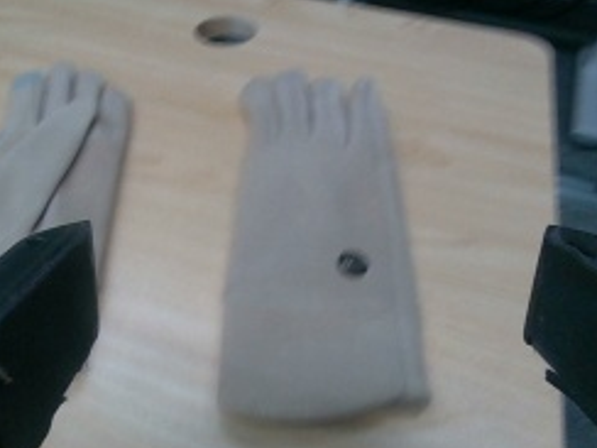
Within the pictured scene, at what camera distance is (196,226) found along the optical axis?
28.1cm

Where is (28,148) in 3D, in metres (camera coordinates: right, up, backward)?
(-0.149, 0.042, -0.282)

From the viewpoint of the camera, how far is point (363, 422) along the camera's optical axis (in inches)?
8.46

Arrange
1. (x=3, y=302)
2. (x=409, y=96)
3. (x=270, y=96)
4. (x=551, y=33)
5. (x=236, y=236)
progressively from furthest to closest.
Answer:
(x=551, y=33), (x=409, y=96), (x=270, y=96), (x=236, y=236), (x=3, y=302)

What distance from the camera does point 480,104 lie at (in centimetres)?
38.0

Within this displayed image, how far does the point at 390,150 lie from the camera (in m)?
0.321

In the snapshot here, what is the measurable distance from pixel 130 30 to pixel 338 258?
11.19 inches

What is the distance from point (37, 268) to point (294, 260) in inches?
7.15

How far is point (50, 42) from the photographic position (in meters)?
0.399

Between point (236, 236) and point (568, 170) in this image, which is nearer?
point (236, 236)

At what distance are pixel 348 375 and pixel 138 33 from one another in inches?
13.05

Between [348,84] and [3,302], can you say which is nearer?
[3,302]

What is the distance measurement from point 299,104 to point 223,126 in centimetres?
5.1

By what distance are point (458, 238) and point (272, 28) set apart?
0.247 meters

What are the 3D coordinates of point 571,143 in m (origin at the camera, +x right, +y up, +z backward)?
(0.670, 0.200, -1.364)

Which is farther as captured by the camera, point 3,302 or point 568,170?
point 568,170

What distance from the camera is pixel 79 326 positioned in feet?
0.273

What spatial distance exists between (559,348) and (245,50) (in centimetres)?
36.8

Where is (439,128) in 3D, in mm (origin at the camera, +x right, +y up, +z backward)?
(91, 62, -355)

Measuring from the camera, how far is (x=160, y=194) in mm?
295

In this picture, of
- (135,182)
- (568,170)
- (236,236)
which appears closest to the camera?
(236,236)

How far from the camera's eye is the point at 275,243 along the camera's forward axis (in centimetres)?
25.9

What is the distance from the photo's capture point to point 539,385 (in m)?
0.234
